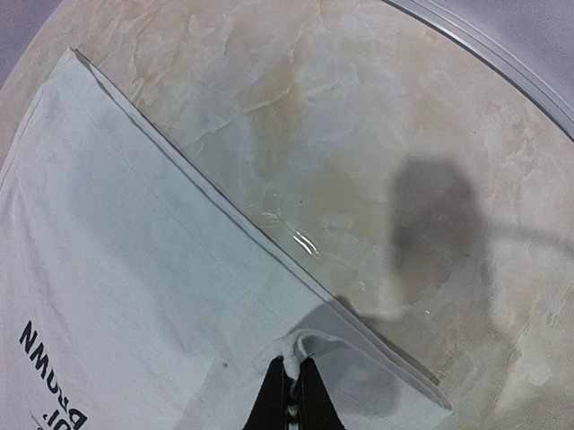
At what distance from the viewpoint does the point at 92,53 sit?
0.601 feet

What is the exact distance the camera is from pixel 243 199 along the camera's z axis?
0.479ft

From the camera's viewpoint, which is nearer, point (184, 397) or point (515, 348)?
point (515, 348)

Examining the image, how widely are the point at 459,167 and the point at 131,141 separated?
179 millimetres

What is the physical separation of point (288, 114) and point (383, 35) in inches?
2.81

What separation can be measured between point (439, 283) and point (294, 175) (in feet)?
0.276

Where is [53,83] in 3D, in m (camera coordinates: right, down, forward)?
(-0.199, -0.110, 0.189)

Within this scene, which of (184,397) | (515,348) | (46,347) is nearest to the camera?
(515,348)

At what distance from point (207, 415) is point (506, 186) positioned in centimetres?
19.4

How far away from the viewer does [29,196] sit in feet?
0.586

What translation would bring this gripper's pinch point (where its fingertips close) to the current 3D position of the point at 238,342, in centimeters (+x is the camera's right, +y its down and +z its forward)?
(-2.6, 1.0, 4.5)

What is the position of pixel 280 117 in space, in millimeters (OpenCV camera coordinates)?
(-4, -48, 148)

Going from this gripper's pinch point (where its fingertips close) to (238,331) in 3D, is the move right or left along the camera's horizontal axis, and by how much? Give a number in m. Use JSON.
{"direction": "left", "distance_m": 0.026}

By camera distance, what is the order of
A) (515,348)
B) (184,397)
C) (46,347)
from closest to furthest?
(515,348)
(184,397)
(46,347)

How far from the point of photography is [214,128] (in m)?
0.153

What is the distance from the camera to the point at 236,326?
139 mm

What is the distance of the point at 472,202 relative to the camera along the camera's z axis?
4.99 inches

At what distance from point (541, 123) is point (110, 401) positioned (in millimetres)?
305

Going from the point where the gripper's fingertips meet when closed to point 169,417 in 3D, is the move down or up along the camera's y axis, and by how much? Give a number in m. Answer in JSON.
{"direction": "down", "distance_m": 0.065}

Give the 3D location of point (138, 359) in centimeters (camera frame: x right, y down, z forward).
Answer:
(-8.5, 8.3, 14.6)

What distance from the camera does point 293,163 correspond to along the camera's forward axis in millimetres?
144

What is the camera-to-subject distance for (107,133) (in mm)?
167

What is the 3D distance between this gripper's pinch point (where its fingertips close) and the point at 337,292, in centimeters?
4.8

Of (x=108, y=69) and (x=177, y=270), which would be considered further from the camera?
(x=108, y=69)

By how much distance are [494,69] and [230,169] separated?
0.156m

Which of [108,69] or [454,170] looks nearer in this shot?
[454,170]

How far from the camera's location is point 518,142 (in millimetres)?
125
